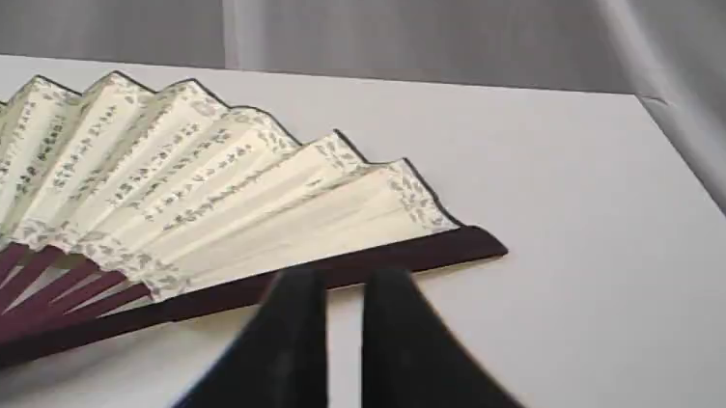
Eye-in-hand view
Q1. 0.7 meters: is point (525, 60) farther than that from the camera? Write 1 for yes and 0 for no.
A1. 1

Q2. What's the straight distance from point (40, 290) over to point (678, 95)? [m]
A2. 1.35

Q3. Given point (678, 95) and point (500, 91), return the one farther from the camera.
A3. point (678, 95)

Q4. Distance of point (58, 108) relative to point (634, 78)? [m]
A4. 1.17

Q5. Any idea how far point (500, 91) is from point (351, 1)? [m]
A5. 0.77

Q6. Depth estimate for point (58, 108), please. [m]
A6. 0.58

